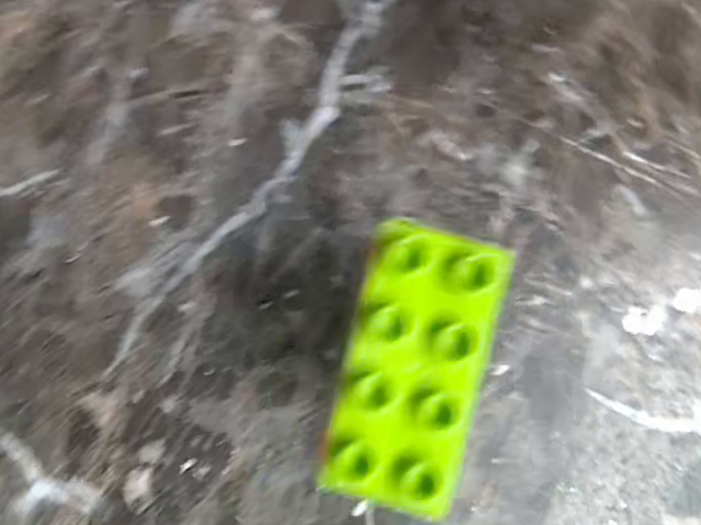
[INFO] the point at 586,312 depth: 303 mm
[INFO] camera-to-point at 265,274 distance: 298 mm
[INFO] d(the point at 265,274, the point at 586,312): 136 mm
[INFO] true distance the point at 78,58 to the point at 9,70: 31 mm
